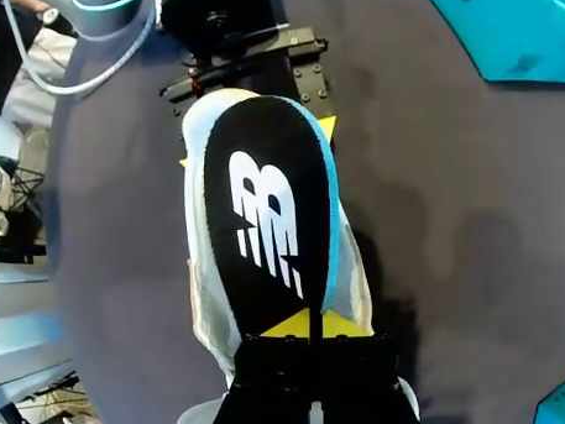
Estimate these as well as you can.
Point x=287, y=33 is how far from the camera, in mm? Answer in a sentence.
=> The estimated depth of point x=287, y=33 from the camera is 153 mm.
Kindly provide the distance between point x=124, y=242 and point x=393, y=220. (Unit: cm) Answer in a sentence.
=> Point x=124, y=242 and point x=393, y=220 are 27.2 cm apart.
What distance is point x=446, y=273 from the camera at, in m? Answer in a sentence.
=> The range from the camera to point x=446, y=273 is 0.185 m.
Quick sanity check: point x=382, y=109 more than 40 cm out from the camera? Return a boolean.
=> false
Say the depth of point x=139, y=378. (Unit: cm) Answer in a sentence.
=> From the viewpoint of this photo, point x=139, y=378 is 23.0 cm away.
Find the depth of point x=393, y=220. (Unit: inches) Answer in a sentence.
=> In this image, the depth of point x=393, y=220 is roughly 7.8 in.
